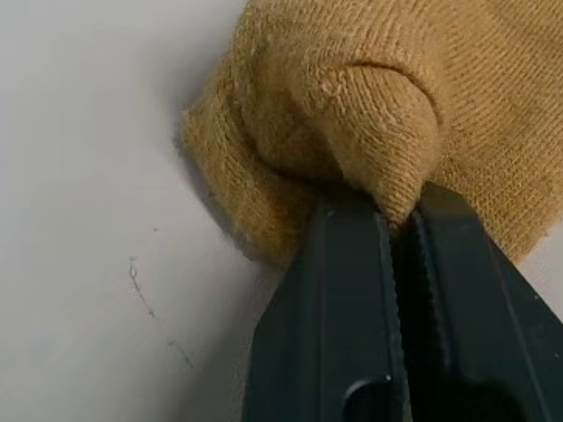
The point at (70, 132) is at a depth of 11.3 cm.
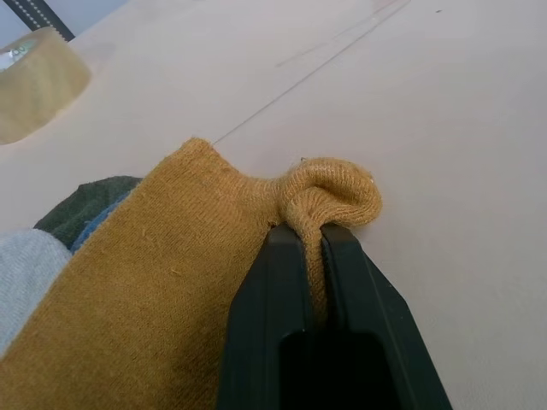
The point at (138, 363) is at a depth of 8.0 cm.
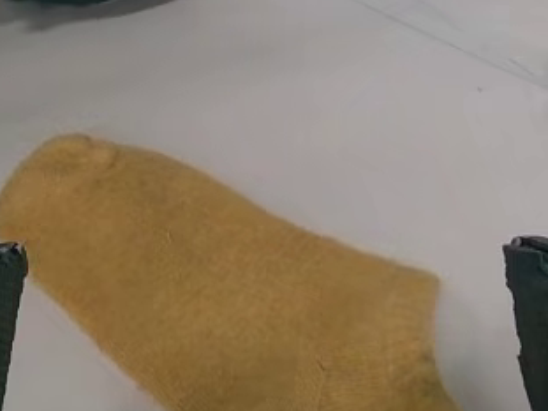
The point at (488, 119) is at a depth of 29.8 cm.
